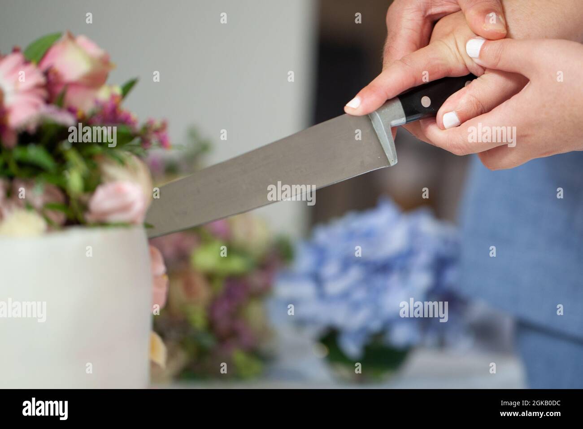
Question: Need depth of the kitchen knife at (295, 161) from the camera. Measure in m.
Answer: 0.578m.

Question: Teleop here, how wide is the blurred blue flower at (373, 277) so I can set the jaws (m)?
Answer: 0.179m.

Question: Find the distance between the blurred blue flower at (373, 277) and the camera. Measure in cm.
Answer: 79.4cm.

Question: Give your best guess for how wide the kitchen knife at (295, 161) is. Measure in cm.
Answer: 3.8cm.

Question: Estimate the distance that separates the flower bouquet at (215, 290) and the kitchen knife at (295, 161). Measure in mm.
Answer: 275mm.

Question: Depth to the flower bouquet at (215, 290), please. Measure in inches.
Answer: 32.2in.

